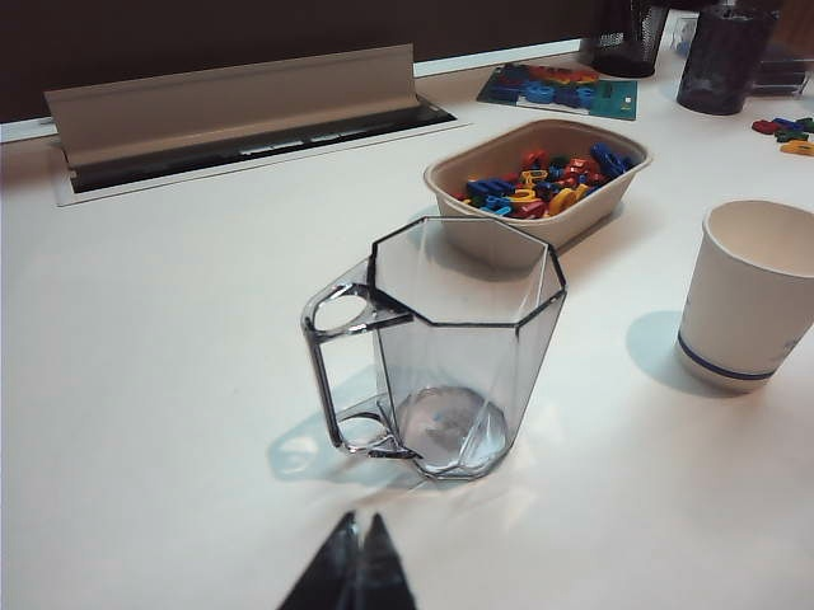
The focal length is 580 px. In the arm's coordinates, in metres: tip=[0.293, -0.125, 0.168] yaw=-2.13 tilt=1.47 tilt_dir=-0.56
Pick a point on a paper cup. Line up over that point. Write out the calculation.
Paper cup: at (751, 299)
Going straight down, the gripper lands: below the picture
Error right in the picture: about 0.165 m
Error up in the picture: about 0.175 m
Picture right, in the arm's axes = (cos(yaw), sin(yaw)) = (cos(-2.13), sin(-2.13)) = (-0.531, -0.848)
Picture up, in the arm's axes = (-sin(yaw), cos(yaw)) = (0.848, -0.531)
Move = error right * picture right + error up * picture up = 0.165 * (-0.531, -0.848) + 0.175 * (0.848, -0.531) = (0.061, -0.233) m
Goal = tip + move = (0.293, -0.125) + (0.061, -0.233) = (0.354, -0.358) m
Length of the move = sqrt(0.061^2 + (-0.233)^2) = 0.241 m
Lined up already (within 0.02 m)? 0.241 >= 0.02, so no
